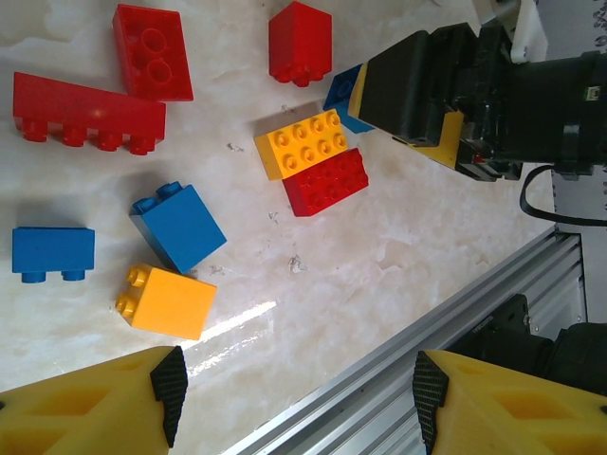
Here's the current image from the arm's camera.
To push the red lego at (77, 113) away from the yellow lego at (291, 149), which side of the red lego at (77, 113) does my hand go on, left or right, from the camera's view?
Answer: Right.
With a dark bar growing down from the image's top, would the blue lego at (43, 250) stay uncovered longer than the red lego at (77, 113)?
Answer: Yes.
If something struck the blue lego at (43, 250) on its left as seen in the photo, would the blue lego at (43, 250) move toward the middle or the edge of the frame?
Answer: The middle.
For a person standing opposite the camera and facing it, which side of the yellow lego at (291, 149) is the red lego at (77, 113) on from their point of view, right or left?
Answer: Right.
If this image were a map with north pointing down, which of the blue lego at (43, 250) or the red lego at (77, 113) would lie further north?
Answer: The blue lego.
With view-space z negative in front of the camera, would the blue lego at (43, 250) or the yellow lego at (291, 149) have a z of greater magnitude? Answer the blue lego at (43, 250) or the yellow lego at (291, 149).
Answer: The yellow lego.
